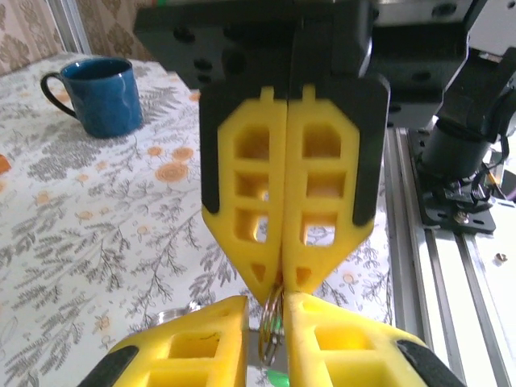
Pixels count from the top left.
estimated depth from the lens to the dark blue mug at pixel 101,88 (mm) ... 385
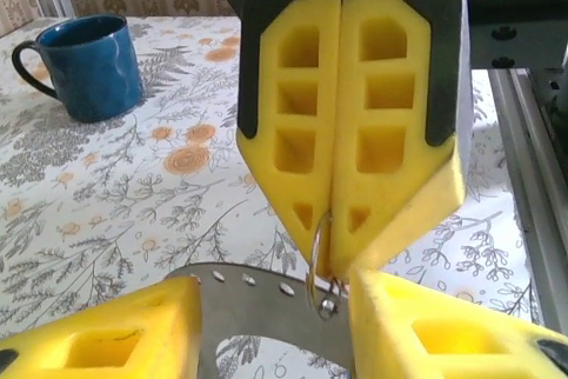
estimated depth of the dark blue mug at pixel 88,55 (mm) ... 421
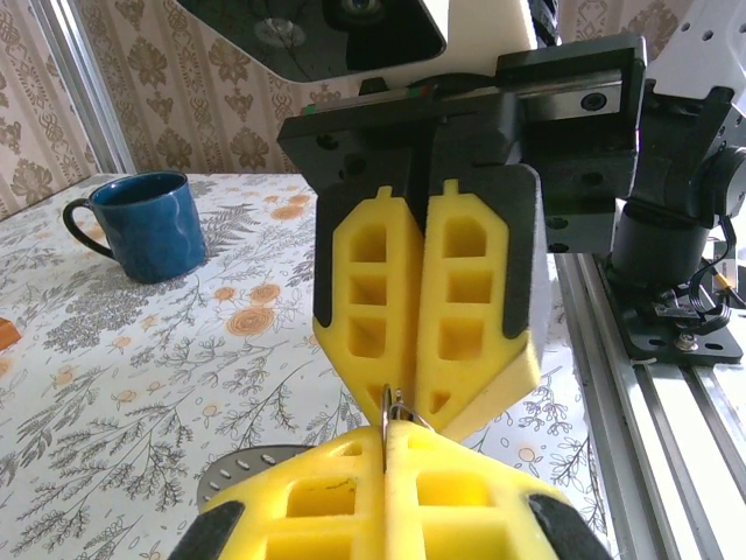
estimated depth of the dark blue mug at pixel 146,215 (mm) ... 400
